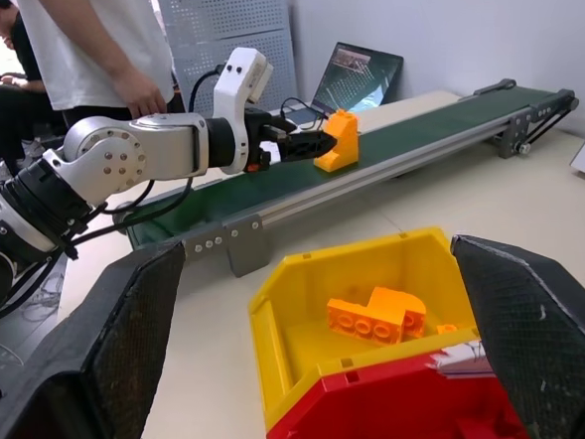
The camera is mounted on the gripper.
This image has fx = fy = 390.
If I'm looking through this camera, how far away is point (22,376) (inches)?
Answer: 2.1 inches
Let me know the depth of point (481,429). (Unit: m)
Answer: 0.231 meters
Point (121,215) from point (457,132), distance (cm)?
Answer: 41.9 centimeters
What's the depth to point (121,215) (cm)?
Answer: 39.0 centimeters
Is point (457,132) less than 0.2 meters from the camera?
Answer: no
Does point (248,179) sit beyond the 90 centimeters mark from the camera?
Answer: no
